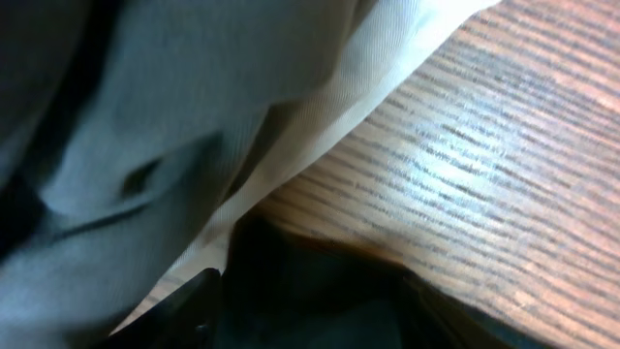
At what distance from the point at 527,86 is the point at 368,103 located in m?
0.048

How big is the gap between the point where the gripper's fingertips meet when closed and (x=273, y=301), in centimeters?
1.5

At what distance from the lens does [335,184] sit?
0.099 metres

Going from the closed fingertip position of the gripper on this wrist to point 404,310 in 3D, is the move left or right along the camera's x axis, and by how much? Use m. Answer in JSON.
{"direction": "right", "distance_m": 0.027}

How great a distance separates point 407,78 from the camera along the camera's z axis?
0.310 ft

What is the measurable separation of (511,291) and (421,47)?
0.080 metres

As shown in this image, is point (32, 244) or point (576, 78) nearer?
point (32, 244)

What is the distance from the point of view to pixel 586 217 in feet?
0.311

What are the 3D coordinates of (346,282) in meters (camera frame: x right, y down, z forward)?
(0.011, 0.034, 0.101)

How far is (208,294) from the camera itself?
85 millimetres

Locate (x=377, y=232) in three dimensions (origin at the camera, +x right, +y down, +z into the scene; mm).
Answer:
(21, 18, 100)

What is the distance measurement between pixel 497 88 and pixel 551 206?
0.040m

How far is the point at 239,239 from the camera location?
3.98 inches

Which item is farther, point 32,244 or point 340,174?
point 340,174

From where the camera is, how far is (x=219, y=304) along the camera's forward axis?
9.6 centimetres

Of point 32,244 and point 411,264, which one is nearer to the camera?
point 32,244

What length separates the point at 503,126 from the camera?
0.308 ft

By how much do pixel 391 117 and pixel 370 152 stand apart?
1.2 cm

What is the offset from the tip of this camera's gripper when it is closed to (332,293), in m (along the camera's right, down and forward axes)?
(0.008, 0.004, 0.006)

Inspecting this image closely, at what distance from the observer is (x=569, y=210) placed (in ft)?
0.311

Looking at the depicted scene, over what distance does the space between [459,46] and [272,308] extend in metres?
0.100

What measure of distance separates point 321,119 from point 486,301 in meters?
0.078

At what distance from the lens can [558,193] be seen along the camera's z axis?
0.310 ft

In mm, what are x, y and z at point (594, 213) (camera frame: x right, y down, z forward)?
(86, 12, 94)
